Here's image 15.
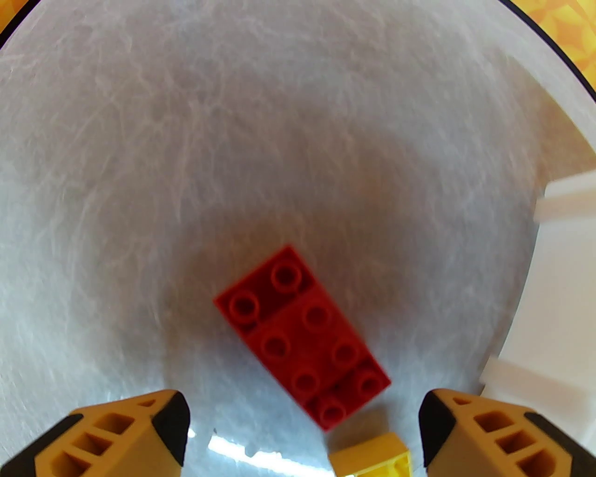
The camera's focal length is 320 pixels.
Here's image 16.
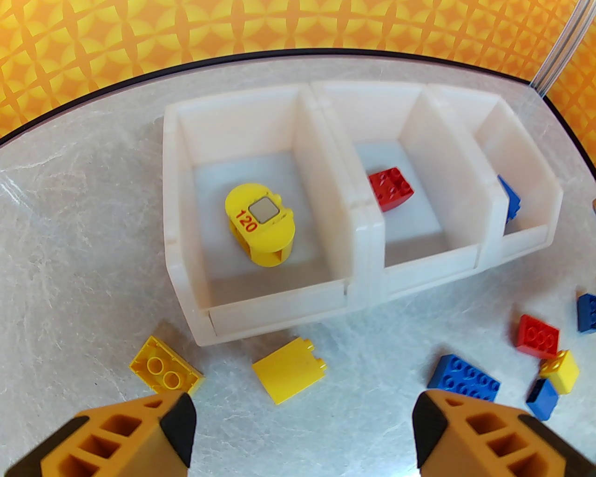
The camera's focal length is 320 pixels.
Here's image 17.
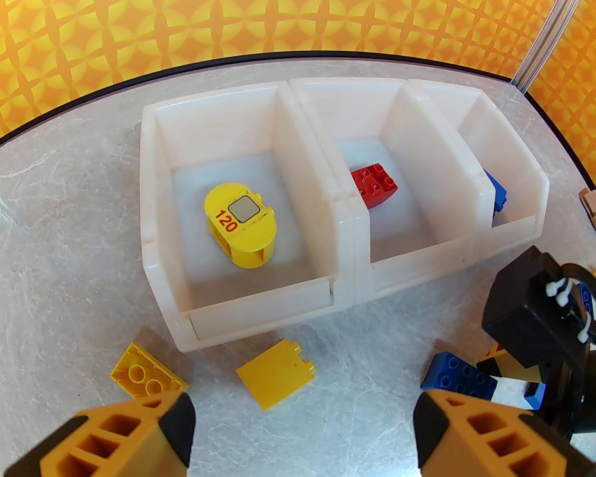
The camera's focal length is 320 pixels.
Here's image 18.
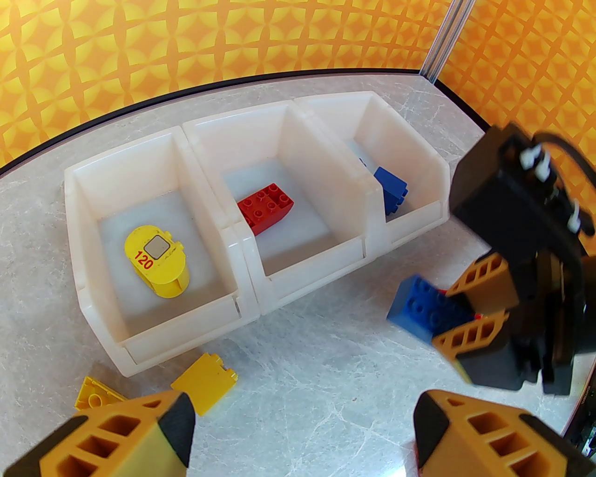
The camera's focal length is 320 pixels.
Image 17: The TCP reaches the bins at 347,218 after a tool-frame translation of 39 millimetres to the right, 17 millimetres up and 105 millimetres forward.
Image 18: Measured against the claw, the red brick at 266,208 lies left.
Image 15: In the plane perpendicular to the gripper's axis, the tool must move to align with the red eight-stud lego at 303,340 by 8 millimetres to the right and 11 millimetres up.
